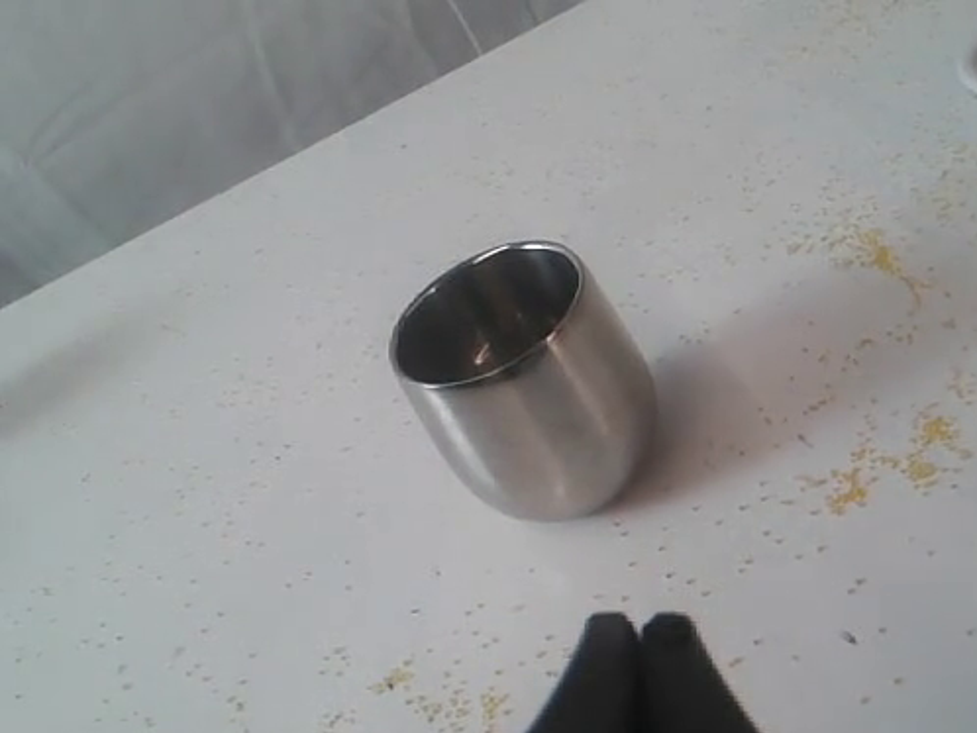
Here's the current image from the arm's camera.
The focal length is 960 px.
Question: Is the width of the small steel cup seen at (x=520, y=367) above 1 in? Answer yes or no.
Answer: yes

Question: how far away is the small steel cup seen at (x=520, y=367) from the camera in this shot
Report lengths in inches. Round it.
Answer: 11 in

